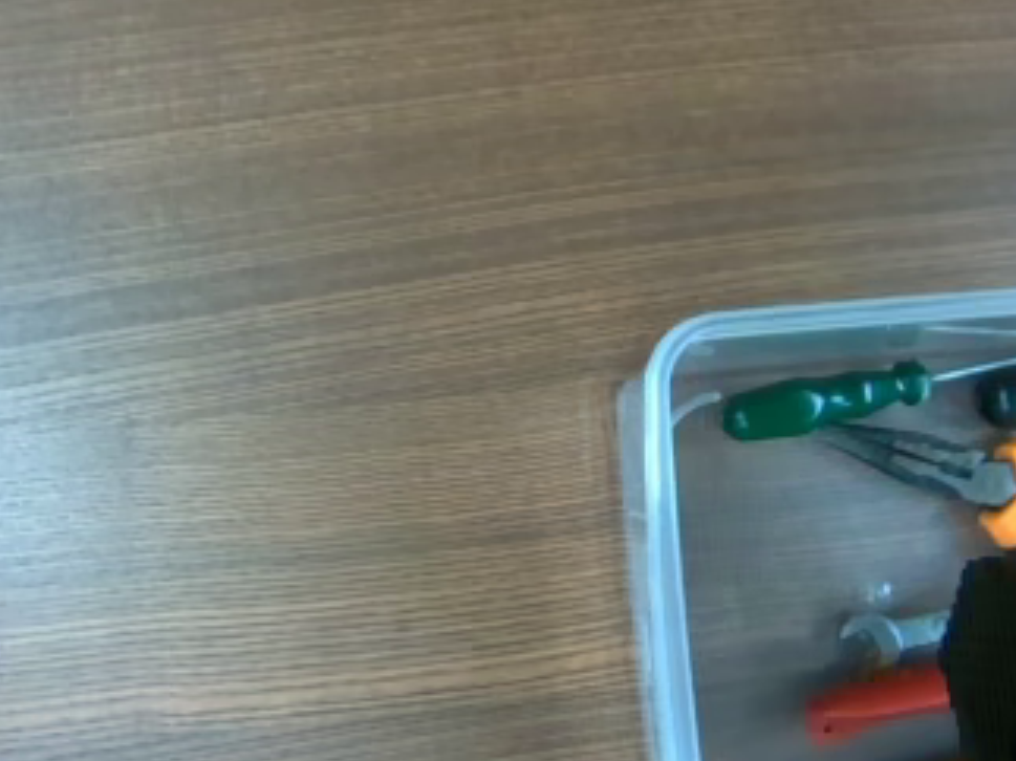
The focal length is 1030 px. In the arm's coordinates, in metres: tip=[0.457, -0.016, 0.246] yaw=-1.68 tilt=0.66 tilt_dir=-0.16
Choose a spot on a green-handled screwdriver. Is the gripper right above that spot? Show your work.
Green-handled screwdriver: at (781, 410)
Going straight down, the gripper lands at: (437, 499)
Gap right in the image ≈ 0.114 m
Gap up in the image ≈ 0.031 m
Image right, in the arm's axes = (cos(yaw), sin(yaw)) = (cos(-1.68), sin(-1.68)) = (-0.109, -0.994)
Image up, in the arm's axes = (-sin(yaw), cos(yaw)) = (0.994, -0.109)
Move = gap right · image right + gap up · image up = 0.114 · (-0.109, -0.994) + 0.031 · (0.994, -0.109) = (0.018, -0.117) m
New position = tip + move = (0.457, -0.016) + (0.018, -0.117) = (0.475, -0.133) m
Distance to move = √(0.018² + (-0.117)²) = 0.118 m
Lined up (within 0.02 m)? 0.118 ≥ 0.02, so no
